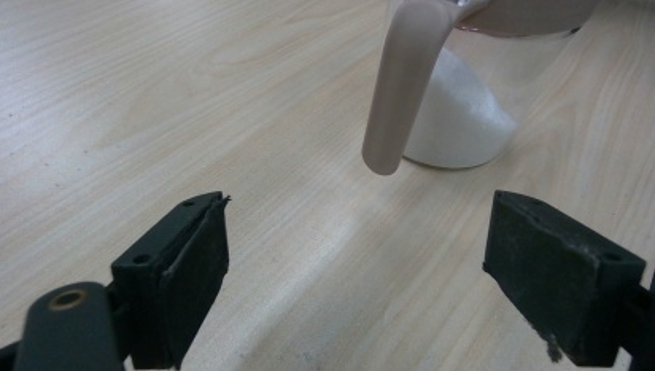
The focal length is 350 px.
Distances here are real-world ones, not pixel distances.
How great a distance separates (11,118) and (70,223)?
0.267ft

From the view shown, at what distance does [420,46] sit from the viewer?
103 mm

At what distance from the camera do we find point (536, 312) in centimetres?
7.7

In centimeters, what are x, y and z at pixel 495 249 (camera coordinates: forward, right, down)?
(9.1, 4.5, 1.7)

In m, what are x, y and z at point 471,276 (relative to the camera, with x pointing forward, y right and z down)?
(0.143, 0.060, 0.038)

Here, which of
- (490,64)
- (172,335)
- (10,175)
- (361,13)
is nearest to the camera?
(172,335)

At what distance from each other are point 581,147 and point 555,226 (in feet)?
0.508

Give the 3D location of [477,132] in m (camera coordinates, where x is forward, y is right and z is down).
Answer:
(0.166, 0.073, -0.025)

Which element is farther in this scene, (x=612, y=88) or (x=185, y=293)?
(x=612, y=88)

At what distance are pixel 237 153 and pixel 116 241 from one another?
0.220 feet

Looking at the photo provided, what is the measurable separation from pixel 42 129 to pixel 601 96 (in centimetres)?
33.2

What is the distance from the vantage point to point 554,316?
0.072m

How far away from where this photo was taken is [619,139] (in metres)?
0.198

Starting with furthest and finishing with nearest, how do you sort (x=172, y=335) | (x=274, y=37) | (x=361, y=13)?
(x=361, y=13), (x=274, y=37), (x=172, y=335)

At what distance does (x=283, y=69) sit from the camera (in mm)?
223

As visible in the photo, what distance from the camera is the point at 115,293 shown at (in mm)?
63

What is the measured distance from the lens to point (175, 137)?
18.2cm

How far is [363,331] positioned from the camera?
128mm

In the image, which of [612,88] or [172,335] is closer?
[172,335]

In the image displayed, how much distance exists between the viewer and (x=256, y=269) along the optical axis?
0.141 meters

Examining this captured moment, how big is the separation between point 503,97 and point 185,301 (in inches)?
5.86

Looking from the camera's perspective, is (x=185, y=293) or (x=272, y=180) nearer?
(x=185, y=293)

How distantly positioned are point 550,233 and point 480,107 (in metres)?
0.096
